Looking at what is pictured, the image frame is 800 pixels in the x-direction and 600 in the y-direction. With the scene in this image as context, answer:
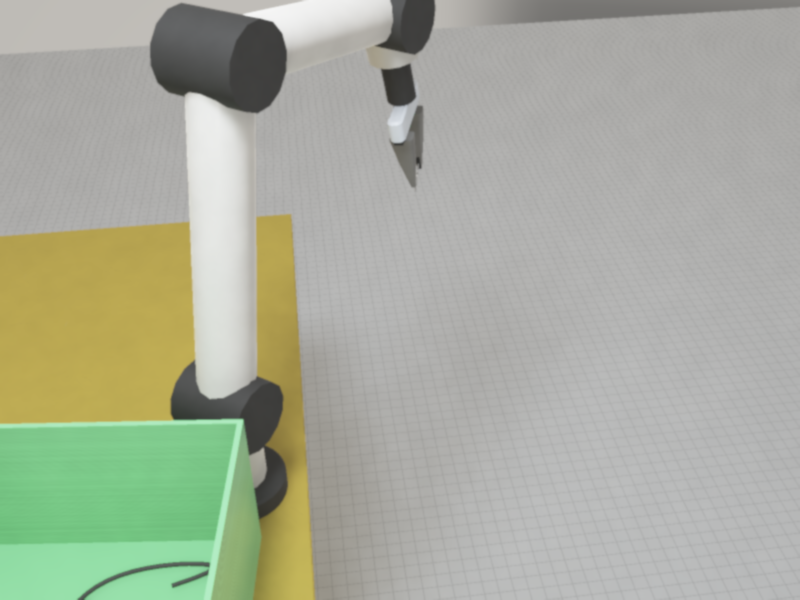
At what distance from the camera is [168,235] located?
6.332ft

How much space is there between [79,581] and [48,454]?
0.183m

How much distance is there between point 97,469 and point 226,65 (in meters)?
0.552

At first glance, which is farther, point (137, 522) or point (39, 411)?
point (39, 411)

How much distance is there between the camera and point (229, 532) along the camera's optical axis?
104.5 centimetres

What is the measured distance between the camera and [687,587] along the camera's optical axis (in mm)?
2107

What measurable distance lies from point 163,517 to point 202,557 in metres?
0.075

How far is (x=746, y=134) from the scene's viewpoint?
3.986 metres

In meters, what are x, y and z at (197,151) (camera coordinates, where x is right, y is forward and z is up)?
(-0.230, 1.055, 0.169)

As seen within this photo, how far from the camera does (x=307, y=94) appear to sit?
4406 millimetres

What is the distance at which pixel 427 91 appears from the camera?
4.413 m

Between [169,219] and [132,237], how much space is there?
1592 millimetres

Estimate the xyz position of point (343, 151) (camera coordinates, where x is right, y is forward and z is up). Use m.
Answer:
(-0.238, 3.914, 0.627)

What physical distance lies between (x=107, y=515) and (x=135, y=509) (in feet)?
0.134

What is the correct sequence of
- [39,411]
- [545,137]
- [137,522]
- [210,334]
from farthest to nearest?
[545,137] → [39,411] → [137,522] → [210,334]

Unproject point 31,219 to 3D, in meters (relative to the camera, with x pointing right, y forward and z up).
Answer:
(-1.388, 3.494, 0.303)

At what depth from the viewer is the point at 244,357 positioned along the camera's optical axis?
1187 mm

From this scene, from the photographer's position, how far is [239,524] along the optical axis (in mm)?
1110

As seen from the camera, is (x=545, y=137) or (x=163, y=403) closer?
(x=163, y=403)

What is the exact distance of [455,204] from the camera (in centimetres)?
353.6

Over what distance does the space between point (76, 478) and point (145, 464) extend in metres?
0.096

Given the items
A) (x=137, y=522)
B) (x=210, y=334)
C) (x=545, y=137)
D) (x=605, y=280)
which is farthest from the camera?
(x=545, y=137)

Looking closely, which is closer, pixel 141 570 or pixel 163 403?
pixel 141 570
